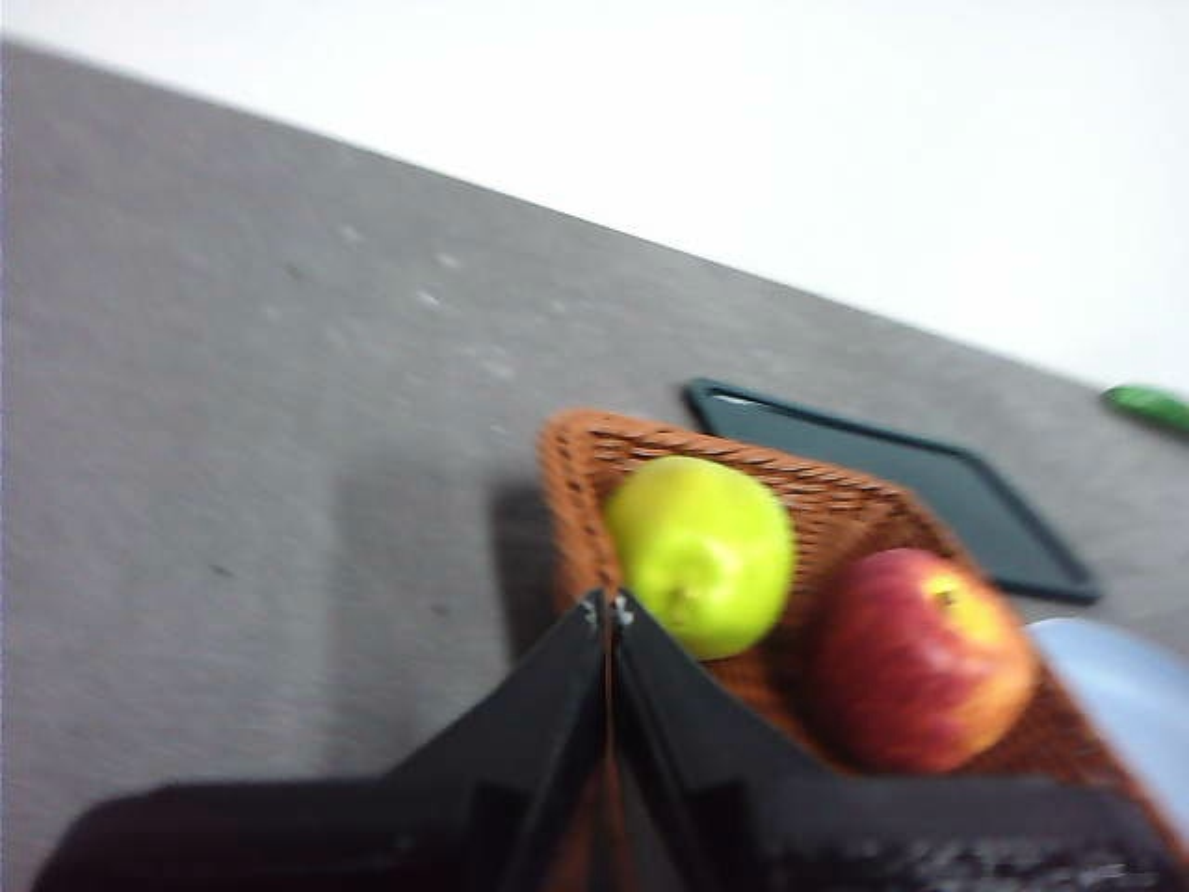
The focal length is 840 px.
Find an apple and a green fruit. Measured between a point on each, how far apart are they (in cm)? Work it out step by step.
Apple: pixel (918, 656), depth ≈ 26.8 cm
Green fruit: pixel (703, 554), depth ≈ 26.3 cm
Gap in the image plane ≈ 7.6 cm
Depth gap = 26.8 − 26.3 = 0.5 cm
Total distance = √(gap in the image plane² + depth gap²) = √(7.6² + 0.5²) = 7.6 cm
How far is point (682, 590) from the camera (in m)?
0.262
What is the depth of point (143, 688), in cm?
23.3
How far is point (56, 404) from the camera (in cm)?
30.9
